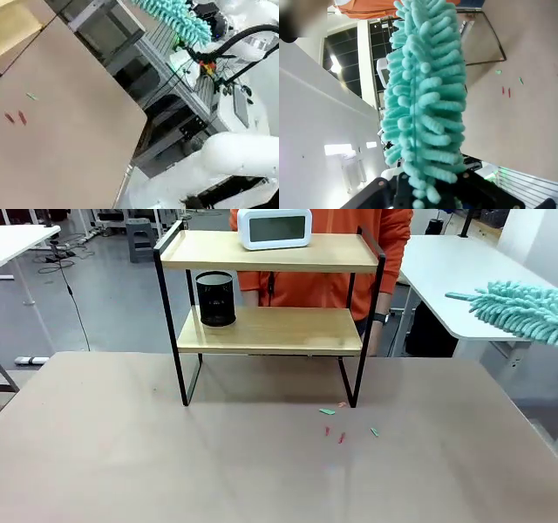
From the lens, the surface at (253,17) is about 102.4 cm away.
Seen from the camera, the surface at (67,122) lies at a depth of 90.2 cm.
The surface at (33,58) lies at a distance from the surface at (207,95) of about 156.4 cm.
